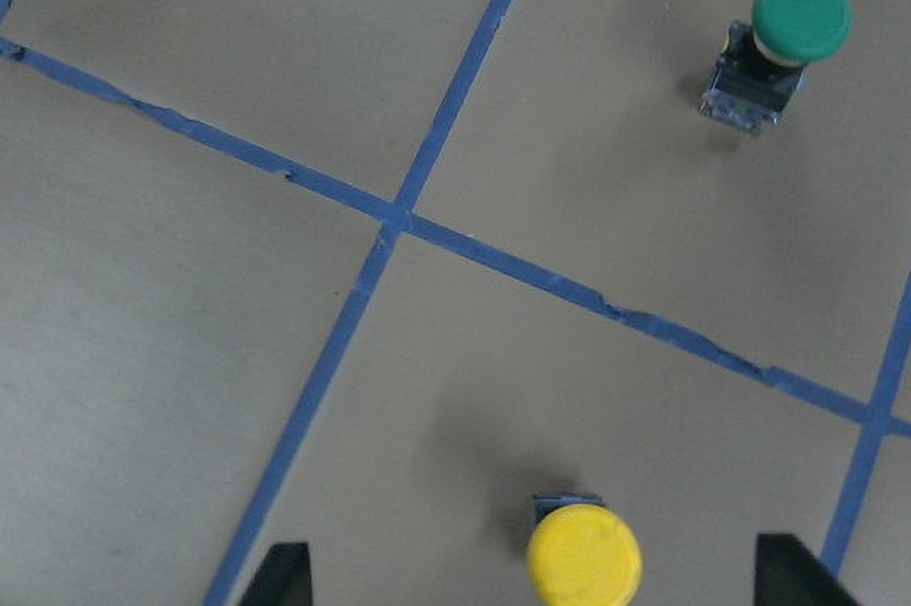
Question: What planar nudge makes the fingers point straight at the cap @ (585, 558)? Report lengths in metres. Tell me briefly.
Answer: 0.026 metres to the right and 0.044 metres down to line up with the cap @ (585, 558).

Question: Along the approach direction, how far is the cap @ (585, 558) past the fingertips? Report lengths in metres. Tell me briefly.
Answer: The cap @ (585, 558): 0.087 metres.

